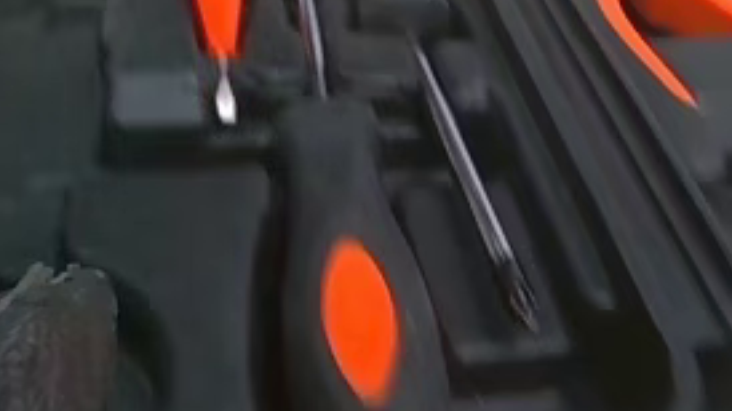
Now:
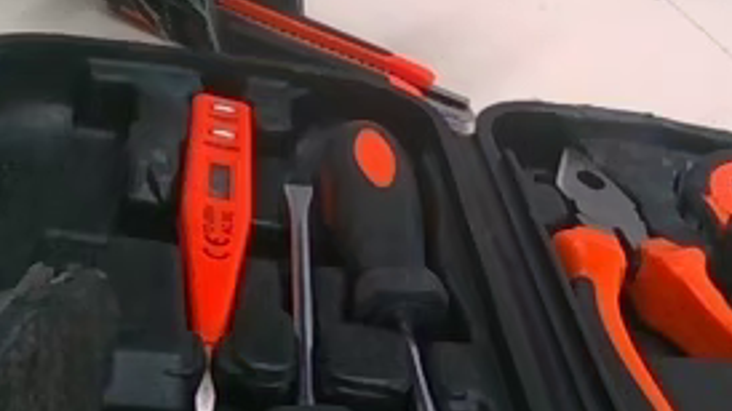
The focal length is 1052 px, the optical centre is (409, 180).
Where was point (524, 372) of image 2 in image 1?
[527, 54]
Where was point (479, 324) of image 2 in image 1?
[481, 25]
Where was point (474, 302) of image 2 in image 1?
[475, 8]
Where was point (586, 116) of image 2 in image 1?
out of view
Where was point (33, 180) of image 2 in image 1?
out of view
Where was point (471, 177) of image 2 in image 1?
out of view
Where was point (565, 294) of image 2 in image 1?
out of view
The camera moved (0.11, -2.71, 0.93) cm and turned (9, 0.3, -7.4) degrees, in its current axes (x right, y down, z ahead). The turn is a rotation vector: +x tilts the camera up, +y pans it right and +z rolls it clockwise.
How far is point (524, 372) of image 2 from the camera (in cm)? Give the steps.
In image 1: (527, 54)
Lens distortion: small
With the camera's turn undone = (527, 54) rotated by (-9, -0.3, 7.4) degrees = (525, 235)
Parallax in y = 235 - 372 = -137 px
Pixels from centre = 235 - 180 = 55 px
Depth = (focal length × move down - pixels from centre × move ahead) / parallax = (1052 × (-2.71) - 55 × 0.93) / (-137) = (-2850.92 - 51.15) / (-137) = -2902.07 / (-137) = 21.2 cm
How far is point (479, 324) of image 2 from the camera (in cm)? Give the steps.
In image 1: (481, 25)
Lens distortion: small
With the camera's turn undone = (481, 25) rotated by (-9, -0.3, 7.4) degrees = (483, 201)
Parallax in y = 201 - 324 = -123 px
Pixels from centre = 201 - 180 = 21 px
Depth = (focal length × move down - pixels from centre × move ahead) / parallax = (1052 × (-2.71) - 21 × 0.93) / (-123) = (-2850.92 - 19.53) / (-123) = -2870.45 / (-123) = 23.3 cm
